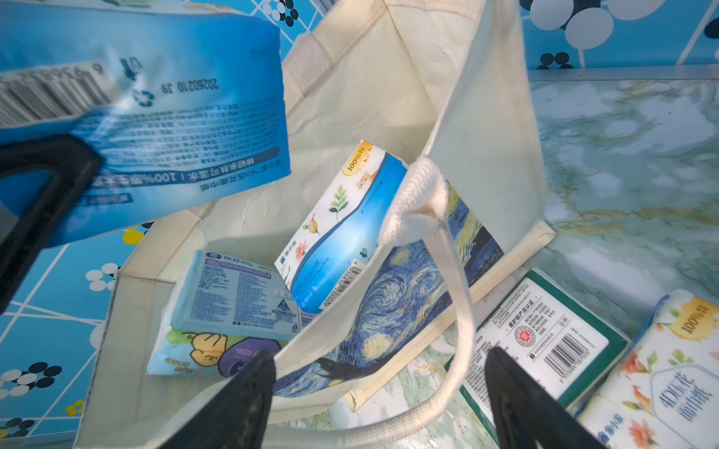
the blue-and-white tissue pack near (174,117) z distance from camera: 5.1 inches
shallower of the surface at (661,208) and the surface at (123,49): the surface at (123,49)
range to the loop handle near (459,311): 5.9 inches
Euclidean the blue-and-white tissue pack near (174,117)–the loop handle near (459,311): 7.3 inches
the surface at (643,43) or the surface at (383,198) nearer camera: the surface at (383,198)
more distant of the surface at (667,61) / the surface at (576,381): the surface at (667,61)
the surface at (548,149) camera distance: 14.0 inches
